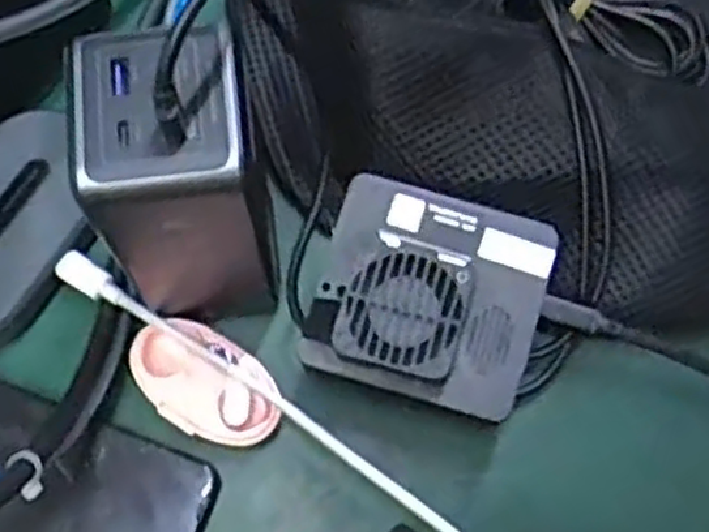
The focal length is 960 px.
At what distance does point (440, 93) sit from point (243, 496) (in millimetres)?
165

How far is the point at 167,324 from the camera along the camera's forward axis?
0.358 meters

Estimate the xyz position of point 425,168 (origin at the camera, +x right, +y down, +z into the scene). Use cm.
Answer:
(2.7, -3.7, 36.5)

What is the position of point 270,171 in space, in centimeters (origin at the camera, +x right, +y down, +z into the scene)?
(-3.4, -3.9, 39.3)

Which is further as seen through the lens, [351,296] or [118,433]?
[118,433]

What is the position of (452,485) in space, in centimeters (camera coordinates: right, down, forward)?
(3.6, 8.2, 36.2)

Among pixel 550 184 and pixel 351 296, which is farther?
pixel 550 184

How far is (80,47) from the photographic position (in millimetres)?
269

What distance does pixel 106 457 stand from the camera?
0.356m

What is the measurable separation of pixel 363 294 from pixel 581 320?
8.4 cm

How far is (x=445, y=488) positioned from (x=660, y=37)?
8.08 inches

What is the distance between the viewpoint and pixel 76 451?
35.5cm

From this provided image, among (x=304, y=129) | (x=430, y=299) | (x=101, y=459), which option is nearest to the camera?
(x=430, y=299)

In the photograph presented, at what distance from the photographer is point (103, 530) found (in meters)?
0.350

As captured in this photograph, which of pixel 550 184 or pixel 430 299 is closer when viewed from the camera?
pixel 430 299

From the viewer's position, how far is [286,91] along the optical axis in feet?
1.289

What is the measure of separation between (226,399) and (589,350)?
0.449 ft

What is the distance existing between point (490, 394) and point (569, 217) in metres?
0.077

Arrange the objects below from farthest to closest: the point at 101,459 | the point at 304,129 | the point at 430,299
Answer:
1. the point at 304,129
2. the point at 101,459
3. the point at 430,299

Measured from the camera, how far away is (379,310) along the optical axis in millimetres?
321

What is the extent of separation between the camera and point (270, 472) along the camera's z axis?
1.158 ft

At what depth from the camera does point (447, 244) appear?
0.337m

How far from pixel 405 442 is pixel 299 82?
15.0 centimetres
